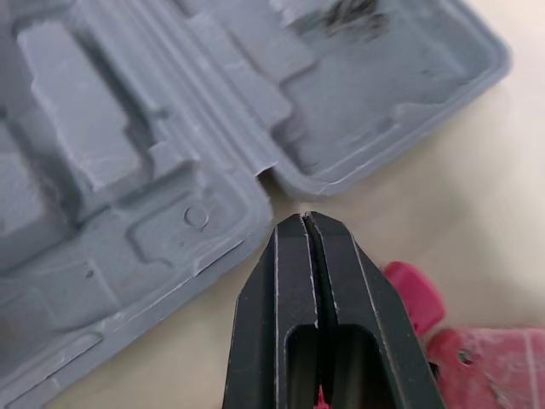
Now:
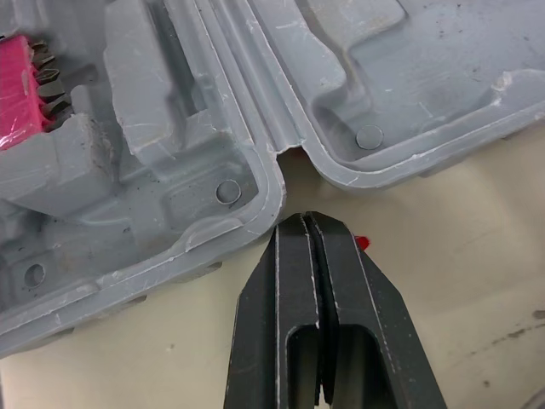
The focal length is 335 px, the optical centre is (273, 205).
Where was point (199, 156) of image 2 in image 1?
moved
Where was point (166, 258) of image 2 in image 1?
moved
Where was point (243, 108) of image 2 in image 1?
moved
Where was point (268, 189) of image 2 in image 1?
moved
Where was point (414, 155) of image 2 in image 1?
moved
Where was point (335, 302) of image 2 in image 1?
on the gripper
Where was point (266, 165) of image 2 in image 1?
moved
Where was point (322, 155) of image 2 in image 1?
moved
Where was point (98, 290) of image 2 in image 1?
moved
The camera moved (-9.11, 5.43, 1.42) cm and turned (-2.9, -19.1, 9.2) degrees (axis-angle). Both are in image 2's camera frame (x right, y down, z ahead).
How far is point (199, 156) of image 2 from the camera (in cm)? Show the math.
Same point in image 1: it moved, so can't triangulate
Depth by eye ≈ 12.2 cm
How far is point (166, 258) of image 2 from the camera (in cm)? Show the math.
Same point in image 1: it moved, so can't triangulate
Depth by eye ≈ 9.2 cm
